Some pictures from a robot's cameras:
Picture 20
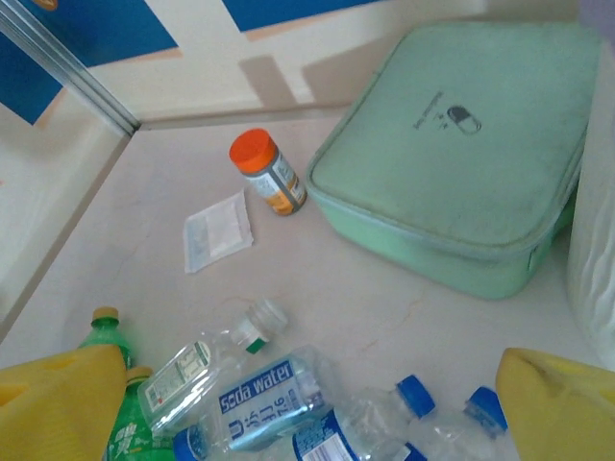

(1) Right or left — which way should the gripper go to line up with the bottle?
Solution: left
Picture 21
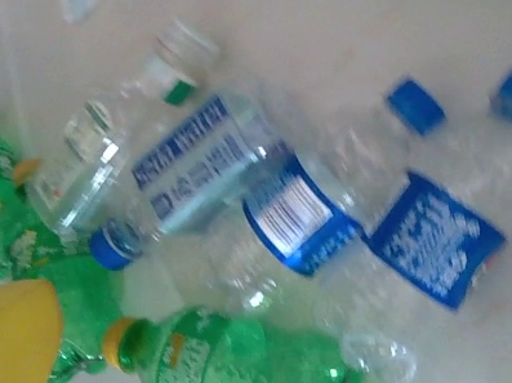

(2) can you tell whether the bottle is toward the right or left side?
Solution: right
